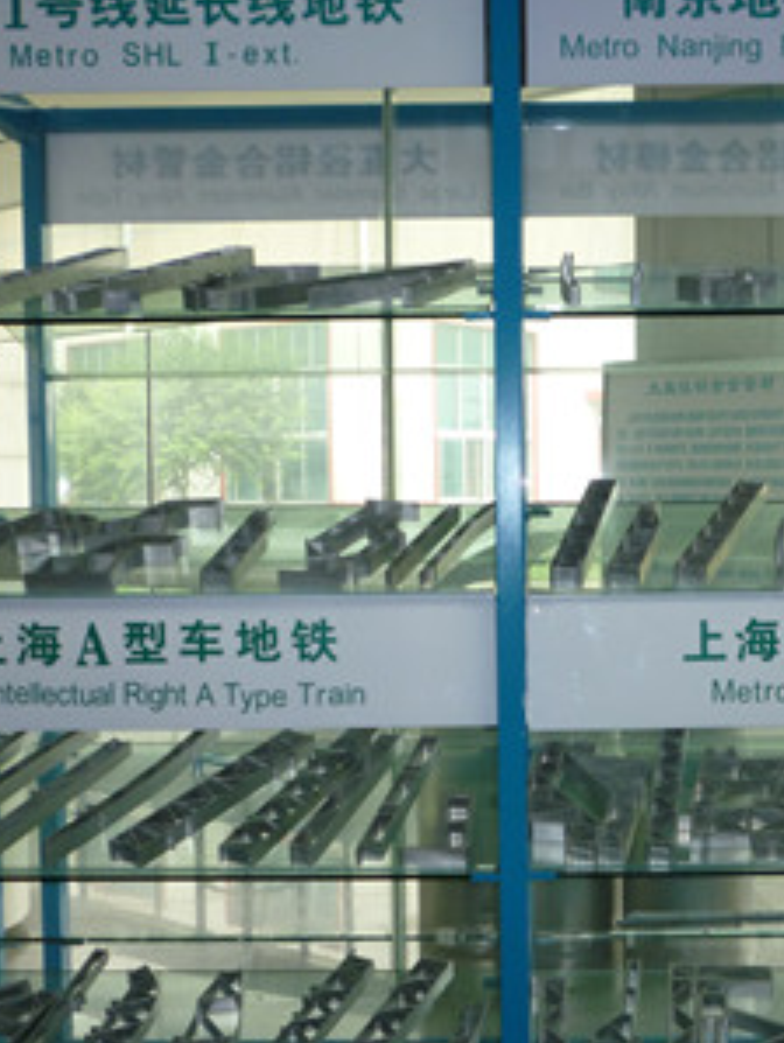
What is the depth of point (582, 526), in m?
2.308
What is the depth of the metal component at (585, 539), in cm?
232.5
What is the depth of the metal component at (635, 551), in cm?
228.2
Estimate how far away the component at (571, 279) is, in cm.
224.7
